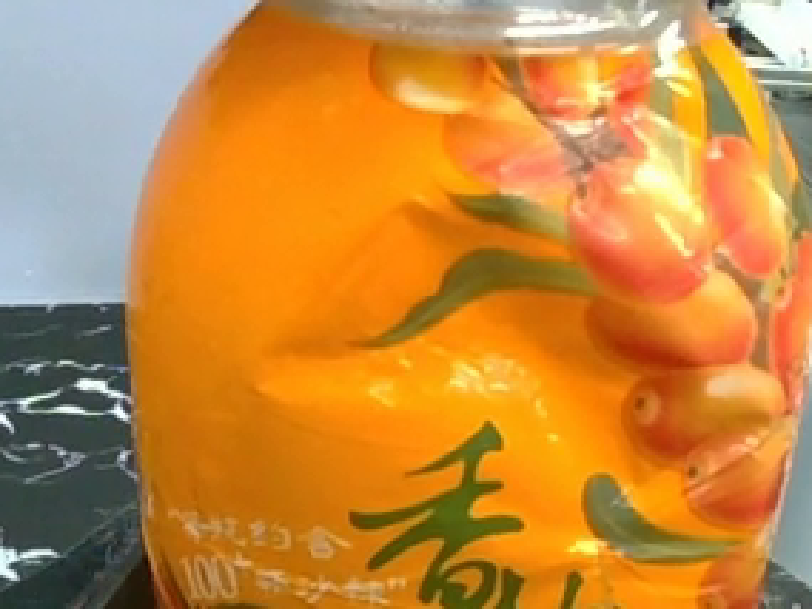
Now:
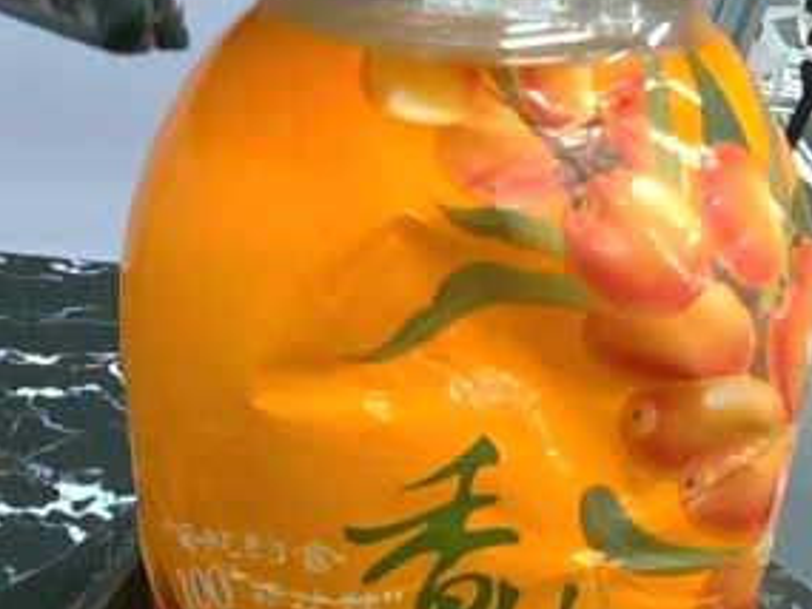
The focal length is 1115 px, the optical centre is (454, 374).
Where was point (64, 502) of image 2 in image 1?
out of view
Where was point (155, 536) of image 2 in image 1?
on the gripper
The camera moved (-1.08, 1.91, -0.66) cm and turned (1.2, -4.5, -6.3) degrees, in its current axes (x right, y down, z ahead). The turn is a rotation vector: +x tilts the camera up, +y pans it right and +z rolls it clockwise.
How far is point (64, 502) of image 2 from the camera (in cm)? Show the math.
Match in image 1: out of view, so can't triangulate
Estimated depth ≈ 66.3 cm
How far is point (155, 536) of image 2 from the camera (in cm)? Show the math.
Match in image 1: it moves with the camera, so can't triangulate
Estimated depth ≈ 9.7 cm
